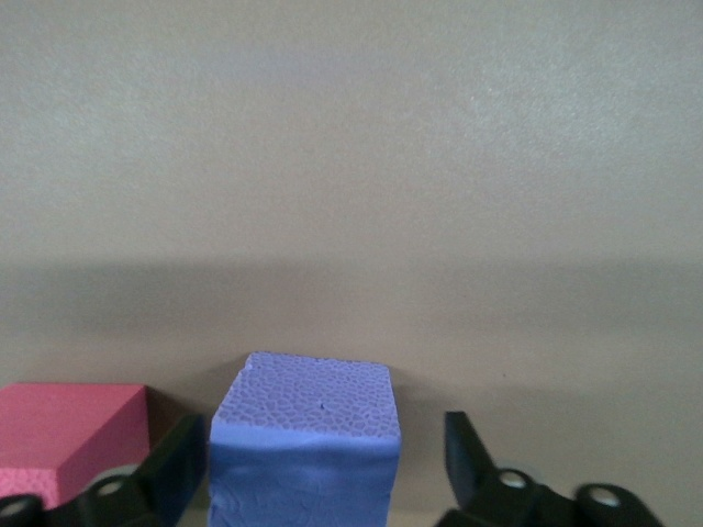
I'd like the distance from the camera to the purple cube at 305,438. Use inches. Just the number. 5.1
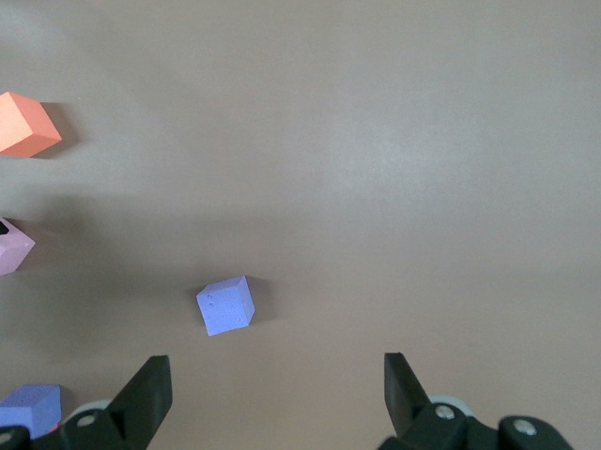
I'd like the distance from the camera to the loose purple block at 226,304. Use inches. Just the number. 19.6
